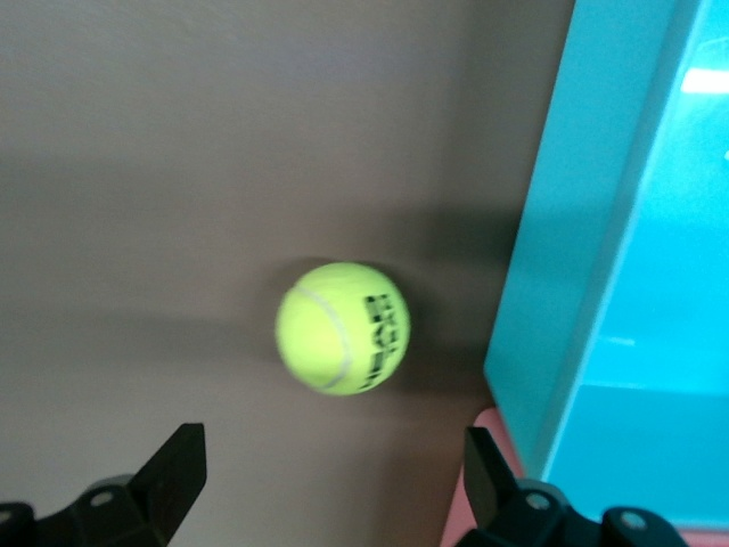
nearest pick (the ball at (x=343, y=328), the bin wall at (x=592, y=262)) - the bin wall
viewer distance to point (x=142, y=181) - 223 mm
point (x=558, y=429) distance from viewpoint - 169 mm
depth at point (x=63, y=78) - 205 mm
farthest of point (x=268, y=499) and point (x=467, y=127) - point (x=268, y=499)
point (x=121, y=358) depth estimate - 256 mm
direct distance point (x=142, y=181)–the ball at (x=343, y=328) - 128 mm
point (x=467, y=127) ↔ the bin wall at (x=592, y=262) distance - 101 mm
